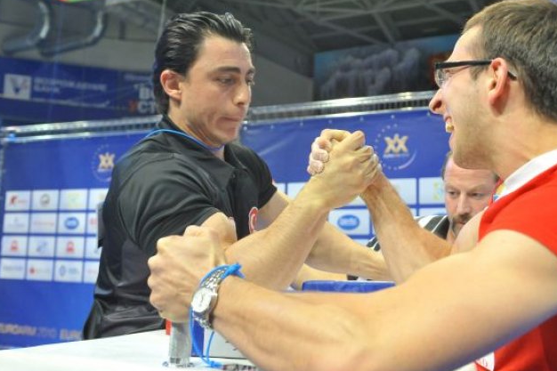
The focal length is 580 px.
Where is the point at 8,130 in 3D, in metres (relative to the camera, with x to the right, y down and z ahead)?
(-2.93, -0.61, 6.56)

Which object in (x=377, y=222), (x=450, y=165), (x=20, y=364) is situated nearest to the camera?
(x=20, y=364)

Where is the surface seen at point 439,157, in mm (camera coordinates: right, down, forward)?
(1178, -207, 4140)

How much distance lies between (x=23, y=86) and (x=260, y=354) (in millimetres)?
10773

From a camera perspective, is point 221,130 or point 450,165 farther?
point 450,165

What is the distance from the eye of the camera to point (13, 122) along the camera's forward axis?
1043 cm

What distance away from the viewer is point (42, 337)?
19.9 feet

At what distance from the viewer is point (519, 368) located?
905mm

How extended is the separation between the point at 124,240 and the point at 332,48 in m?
12.6

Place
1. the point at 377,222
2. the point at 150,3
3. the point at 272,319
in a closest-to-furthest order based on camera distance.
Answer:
1. the point at 272,319
2. the point at 377,222
3. the point at 150,3

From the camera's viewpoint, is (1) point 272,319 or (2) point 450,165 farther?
(2) point 450,165

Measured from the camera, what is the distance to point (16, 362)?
1.06m

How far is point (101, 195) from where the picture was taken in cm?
589

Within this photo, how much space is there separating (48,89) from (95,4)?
5.97 feet

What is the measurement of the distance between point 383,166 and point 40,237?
3816 millimetres

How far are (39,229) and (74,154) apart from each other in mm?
885

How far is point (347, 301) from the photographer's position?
2.71 ft

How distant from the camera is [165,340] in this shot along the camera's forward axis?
1287 mm

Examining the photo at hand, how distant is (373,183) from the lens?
165 cm

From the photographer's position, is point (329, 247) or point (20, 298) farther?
point (20, 298)

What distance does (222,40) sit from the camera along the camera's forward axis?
6.57 feet

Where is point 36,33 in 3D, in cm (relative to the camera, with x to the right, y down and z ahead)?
(-419, -265, 1034)

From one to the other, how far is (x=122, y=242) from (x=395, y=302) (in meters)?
1.11
